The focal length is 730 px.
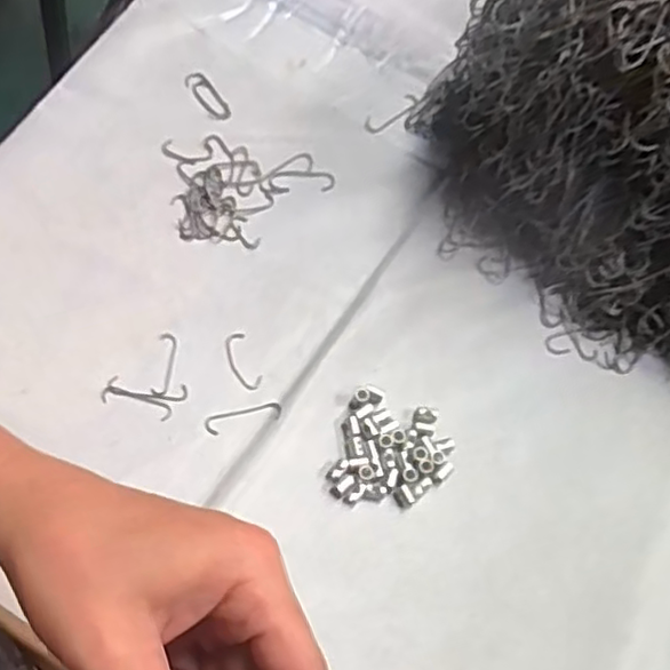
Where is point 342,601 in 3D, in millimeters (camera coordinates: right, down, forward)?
(5, 147, 390)

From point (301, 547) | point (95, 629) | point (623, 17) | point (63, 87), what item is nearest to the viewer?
point (95, 629)

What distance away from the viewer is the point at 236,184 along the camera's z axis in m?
0.505

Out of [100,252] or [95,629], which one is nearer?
[95,629]

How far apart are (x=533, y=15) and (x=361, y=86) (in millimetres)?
135

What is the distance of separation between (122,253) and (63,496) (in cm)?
29.3

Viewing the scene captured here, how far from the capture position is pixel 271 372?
1.467 feet

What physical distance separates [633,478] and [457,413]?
0.349 feet

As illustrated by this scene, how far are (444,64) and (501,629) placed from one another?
0.386 m

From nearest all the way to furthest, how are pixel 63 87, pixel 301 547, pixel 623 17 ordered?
pixel 301 547 → pixel 623 17 → pixel 63 87

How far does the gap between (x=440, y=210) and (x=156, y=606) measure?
387mm

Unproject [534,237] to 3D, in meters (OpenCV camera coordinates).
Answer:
(0.116, -0.053, 0.515)

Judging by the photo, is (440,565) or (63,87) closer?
(440,565)

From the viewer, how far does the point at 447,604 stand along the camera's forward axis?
40.4cm

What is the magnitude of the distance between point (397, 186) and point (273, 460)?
0.211 metres

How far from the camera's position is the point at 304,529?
402 mm

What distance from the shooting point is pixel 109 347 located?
0.431 meters

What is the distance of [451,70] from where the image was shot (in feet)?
1.905

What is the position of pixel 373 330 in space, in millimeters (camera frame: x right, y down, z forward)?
(19, 2, 473)

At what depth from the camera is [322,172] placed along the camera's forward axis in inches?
20.70

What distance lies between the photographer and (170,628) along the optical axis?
19.2 centimetres

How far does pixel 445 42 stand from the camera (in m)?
0.593

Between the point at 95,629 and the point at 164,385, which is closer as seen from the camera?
the point at 95,629
